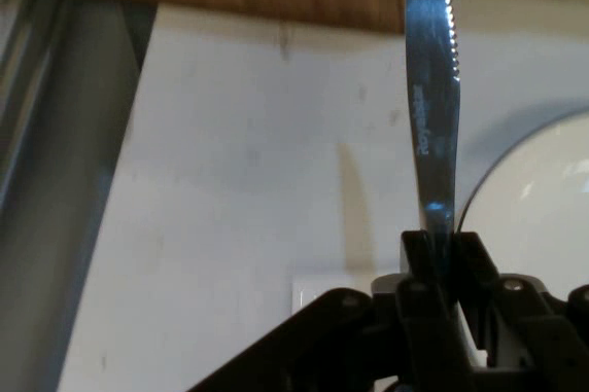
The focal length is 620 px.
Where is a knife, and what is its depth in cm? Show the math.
Pixel: (432, 86)
Edge pixels: (408, 99), (459, 95)
Size in pixels = √((459 - 408)² + (99 - 95)²) = 51 px
Physical size ≈ 1.4 cm
Distance from the camera = focal length · physical size / size in pixels = 620 · 1.4 / 51 = 17.0 cm
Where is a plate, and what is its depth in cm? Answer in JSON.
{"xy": [577, 211], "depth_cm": 34.8}
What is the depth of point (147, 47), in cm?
45.0
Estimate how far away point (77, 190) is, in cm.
42.5
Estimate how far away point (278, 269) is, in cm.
37.8
